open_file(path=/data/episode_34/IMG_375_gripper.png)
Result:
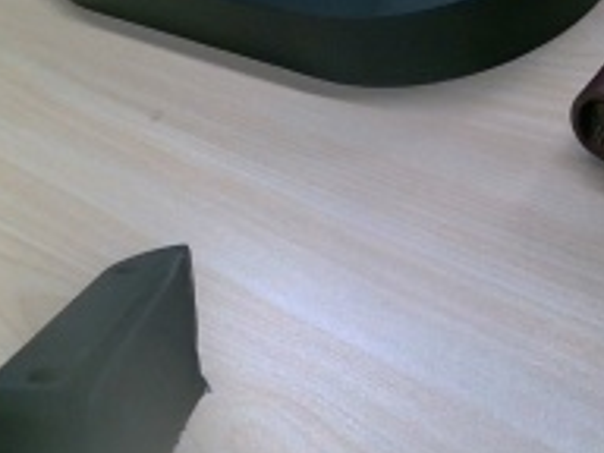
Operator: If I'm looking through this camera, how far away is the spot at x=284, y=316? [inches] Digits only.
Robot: 7.5
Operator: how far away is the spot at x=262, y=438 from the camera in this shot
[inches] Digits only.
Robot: 6.7
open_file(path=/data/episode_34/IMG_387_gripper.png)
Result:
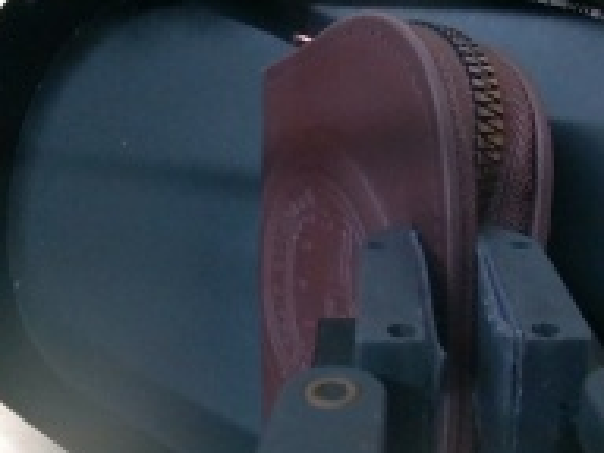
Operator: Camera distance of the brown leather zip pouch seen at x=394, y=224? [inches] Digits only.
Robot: 4.1
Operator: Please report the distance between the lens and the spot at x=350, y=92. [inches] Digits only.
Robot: 4.5
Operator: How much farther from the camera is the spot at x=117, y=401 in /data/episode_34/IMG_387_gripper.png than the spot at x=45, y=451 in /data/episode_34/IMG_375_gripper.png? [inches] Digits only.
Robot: 7.1
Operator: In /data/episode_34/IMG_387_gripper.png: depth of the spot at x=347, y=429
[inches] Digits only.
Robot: 2.5
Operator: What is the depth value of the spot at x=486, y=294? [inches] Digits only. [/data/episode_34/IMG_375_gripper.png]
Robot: 6.8
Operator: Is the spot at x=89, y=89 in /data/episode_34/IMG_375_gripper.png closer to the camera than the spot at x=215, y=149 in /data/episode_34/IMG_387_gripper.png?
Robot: no
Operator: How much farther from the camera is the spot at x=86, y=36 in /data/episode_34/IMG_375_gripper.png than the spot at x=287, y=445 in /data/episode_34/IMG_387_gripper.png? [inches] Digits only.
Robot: 10.1
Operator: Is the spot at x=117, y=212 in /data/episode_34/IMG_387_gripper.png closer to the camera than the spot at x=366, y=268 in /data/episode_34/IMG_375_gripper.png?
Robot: no
